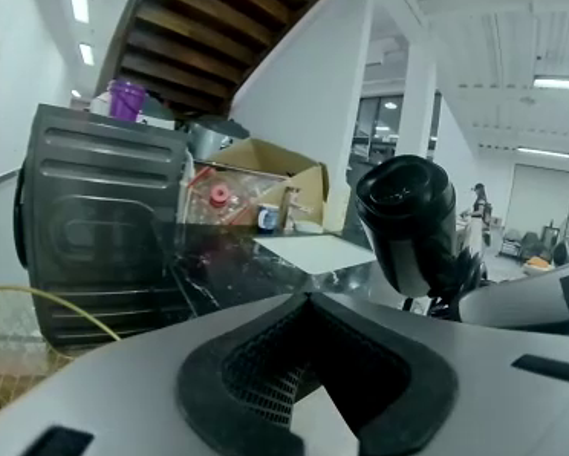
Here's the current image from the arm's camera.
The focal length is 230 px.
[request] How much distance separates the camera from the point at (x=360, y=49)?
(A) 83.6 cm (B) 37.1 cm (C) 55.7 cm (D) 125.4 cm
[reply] D
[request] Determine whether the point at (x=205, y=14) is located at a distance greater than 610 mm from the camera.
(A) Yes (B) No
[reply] A
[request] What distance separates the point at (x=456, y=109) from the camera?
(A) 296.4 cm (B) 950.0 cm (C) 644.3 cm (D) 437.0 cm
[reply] A
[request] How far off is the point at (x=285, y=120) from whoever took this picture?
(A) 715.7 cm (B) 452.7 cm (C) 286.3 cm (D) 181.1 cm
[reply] D
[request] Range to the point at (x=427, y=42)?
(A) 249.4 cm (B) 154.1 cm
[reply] B
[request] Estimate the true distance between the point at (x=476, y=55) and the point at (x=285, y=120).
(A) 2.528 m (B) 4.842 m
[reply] A
